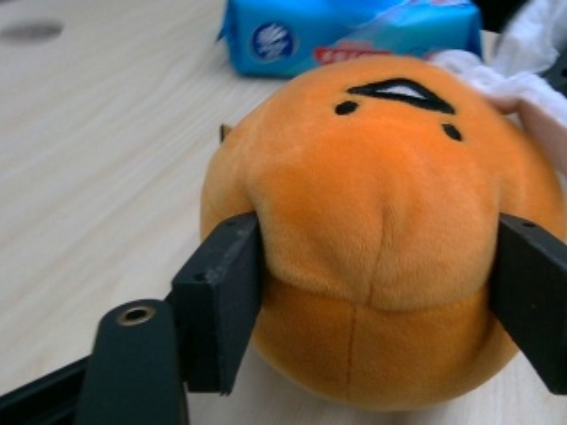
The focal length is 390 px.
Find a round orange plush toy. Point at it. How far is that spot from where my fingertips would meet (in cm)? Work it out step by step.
Where the fingertips would meet: pixel (372, 238), depth ≈ 11.4 cm
Round orange plush toy: pixel (378, 165), depth ≈ 8.2 cm
Forward = object depth - fingertip depth = 8.2 - 11.4 = -3.2 cm
Right of the fingertips ≈ -0.1 cm
Down from the fingertips ≈ -1.7 cm
Total distance = √(forward² + right² + down²) = √((-3.2)² + (-0.1)² + (-1.7)²) = 3.6 cm
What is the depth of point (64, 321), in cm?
16.0
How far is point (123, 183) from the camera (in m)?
0.220
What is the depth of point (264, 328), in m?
0.092
